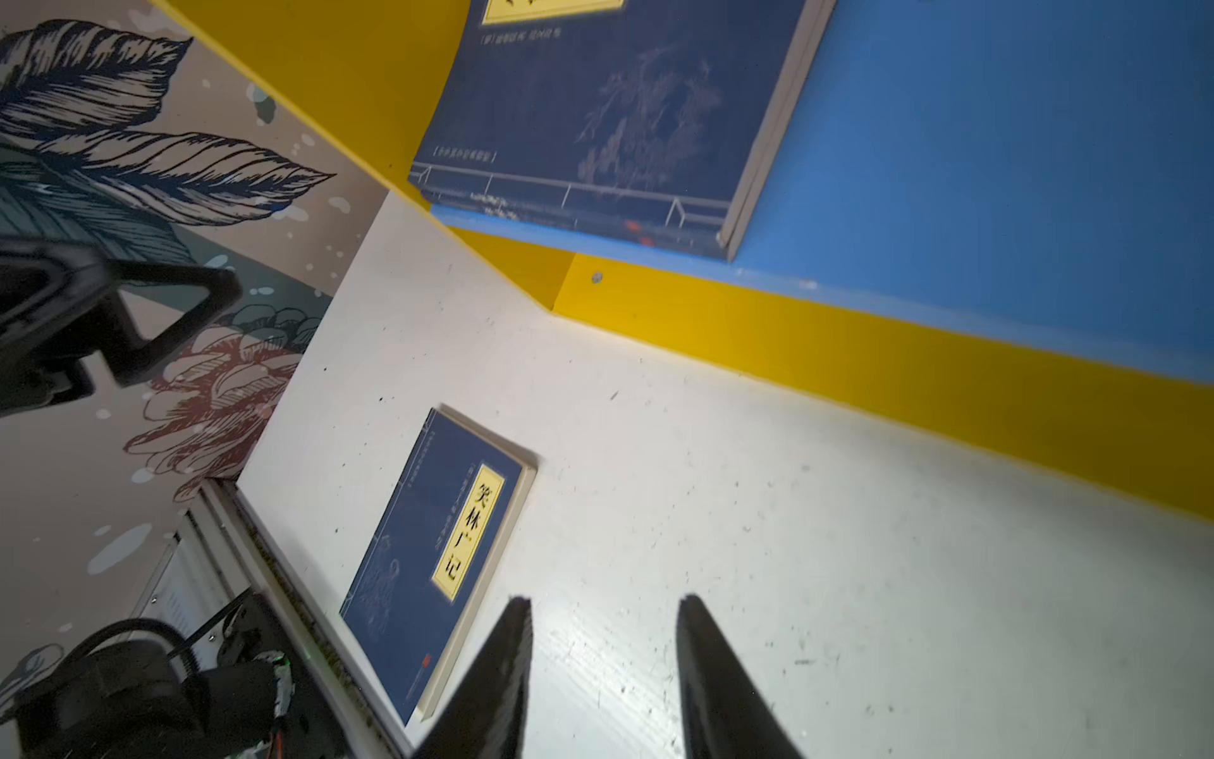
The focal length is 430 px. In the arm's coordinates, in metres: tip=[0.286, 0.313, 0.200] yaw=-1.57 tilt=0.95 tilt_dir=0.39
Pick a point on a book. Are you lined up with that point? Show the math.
Book: pixel (444, 528)
Where the gripper would land if lowered straight down: (751, 577)
Offset right in the image ≈ -0.233 m
Offset up in the image ≈ 0.032 m
Image right, in the arm's axes = (cos(yaw), sin(yaw)) = (cos(-1.57), sin(-1.57)) = (0.001, -1.000)
Image up, in the arm's axes = (-sin(yaw), cos(yaw)) = (1.000, 0.001)
Move = offset right × image right + offset up × image up = -0.233 × (0.001, -1.000) + 0.032 × (1.000, 0.001) = (0.032, 0.233) m
Target = tip + move = (0.286, 0.313) + (0.032, 0.233) = (0.318, 0.546) m
Distance to move = √(0.032² + 0.233²) = 0.235 m
Lined up (within 0.02 m)? 0.235 ≥ 0.02, so no
